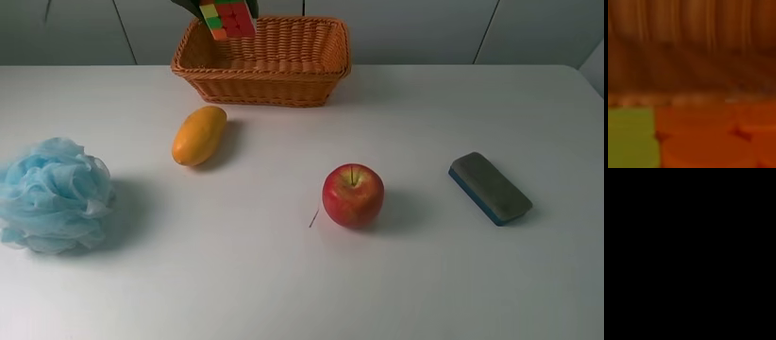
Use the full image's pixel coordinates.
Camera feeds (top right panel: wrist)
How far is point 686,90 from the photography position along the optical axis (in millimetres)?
230

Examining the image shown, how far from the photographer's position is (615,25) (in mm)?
297

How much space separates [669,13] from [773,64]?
71mm

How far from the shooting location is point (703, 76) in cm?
25.4

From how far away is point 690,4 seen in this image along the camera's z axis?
1.002ft

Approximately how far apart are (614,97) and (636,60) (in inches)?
2.31

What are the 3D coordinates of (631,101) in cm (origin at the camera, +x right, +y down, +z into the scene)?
(-2.7, 0.8, 21.4)

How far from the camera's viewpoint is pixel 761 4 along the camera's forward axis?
12.34 inches

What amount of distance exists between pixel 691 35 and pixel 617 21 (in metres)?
0.047

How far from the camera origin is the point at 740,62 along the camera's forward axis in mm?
288

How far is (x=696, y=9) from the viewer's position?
306 mm

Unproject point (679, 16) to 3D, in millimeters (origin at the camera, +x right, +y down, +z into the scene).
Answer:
(-8, -42, 305)

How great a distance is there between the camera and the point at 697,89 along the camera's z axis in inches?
9.20

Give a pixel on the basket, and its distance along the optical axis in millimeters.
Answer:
(659,31), 303 millimeters

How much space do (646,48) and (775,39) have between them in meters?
0.085
